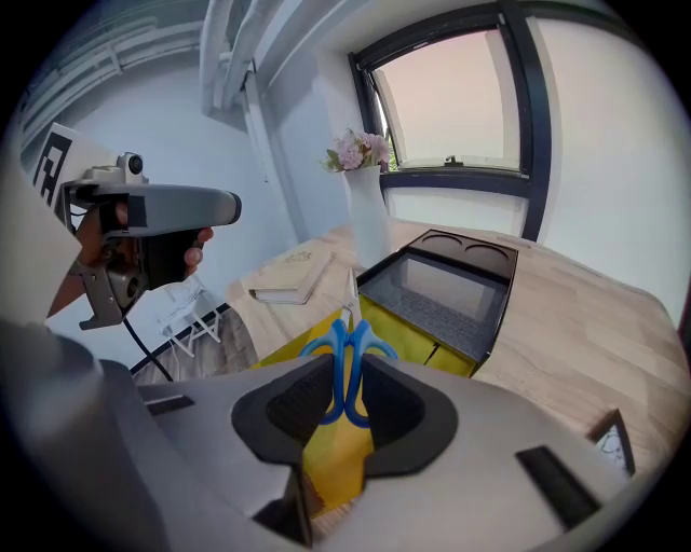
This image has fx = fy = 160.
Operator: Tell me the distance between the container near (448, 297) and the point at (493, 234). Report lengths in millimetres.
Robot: 459
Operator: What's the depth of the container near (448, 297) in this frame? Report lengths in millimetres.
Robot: 207
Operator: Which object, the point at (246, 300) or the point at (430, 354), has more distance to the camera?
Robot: point at (246, 300)
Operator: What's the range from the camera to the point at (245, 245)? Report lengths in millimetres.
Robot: 1441
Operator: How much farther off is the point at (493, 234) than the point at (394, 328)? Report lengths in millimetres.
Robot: 187
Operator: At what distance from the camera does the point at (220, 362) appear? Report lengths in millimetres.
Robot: 1021
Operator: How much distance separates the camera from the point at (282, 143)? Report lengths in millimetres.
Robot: 1122
